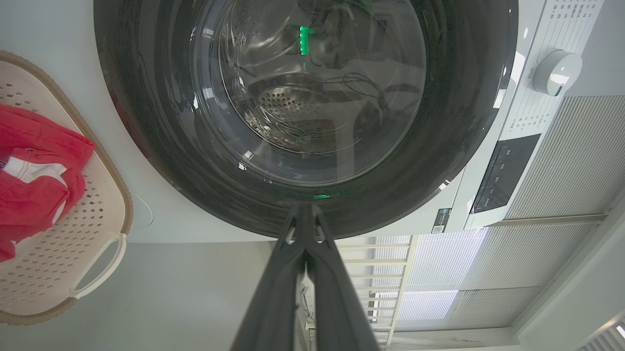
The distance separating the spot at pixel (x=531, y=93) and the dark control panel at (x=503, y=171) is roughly 14 cm.
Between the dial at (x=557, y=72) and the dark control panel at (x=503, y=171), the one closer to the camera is the dial.
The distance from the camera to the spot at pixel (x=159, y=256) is 66 cm.
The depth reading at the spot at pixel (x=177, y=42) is 28 cm.
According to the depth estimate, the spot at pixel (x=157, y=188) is 43 cm from the camera.
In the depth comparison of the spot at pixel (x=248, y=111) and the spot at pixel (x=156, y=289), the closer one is the spot at pixel (x=248, y=111).
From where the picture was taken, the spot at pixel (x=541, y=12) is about 27 cm away.
